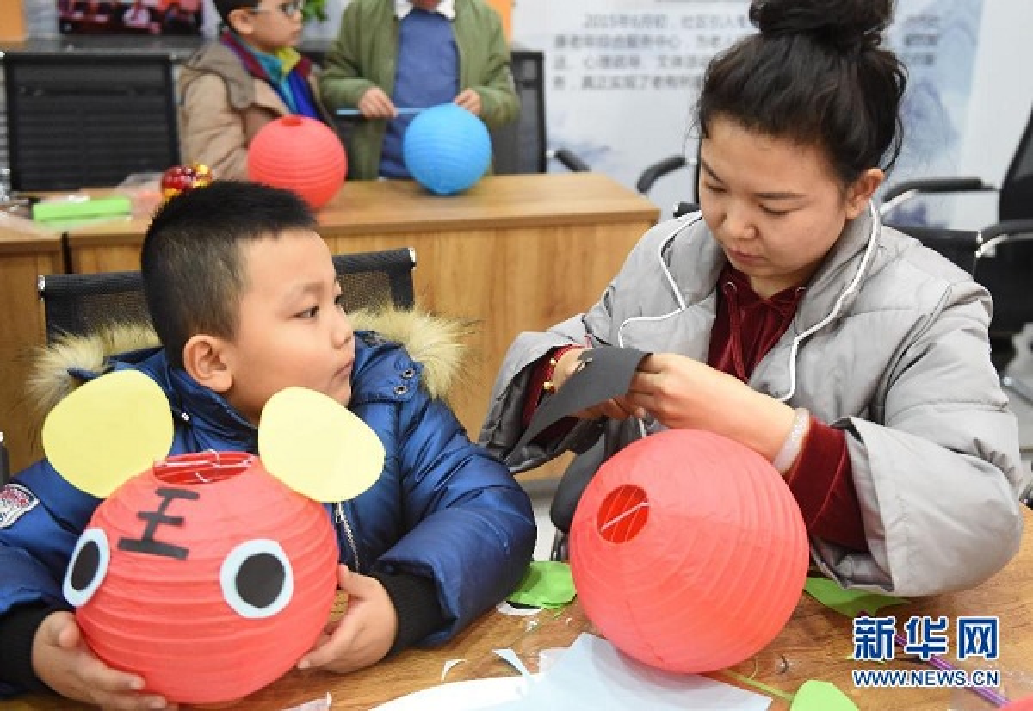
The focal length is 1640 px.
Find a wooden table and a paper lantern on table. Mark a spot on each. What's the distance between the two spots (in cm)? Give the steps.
Wooden table: pixel (465, 250), depth ≈ 296.0 cm
Paper lantern on table: pixel (205, 577), depth ≈ 127.1 cm
Difference in the image plane ≈ 39.2 cm
Depth difference = 296.0 - 127.1 = 168.9 cm
Distance = √(difference in the image plane² + depth difference²) = √(39.2² + 168.9²) = 173.4 cm
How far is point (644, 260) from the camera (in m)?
1.868
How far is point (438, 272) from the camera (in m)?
2.967
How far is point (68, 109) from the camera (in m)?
3.426
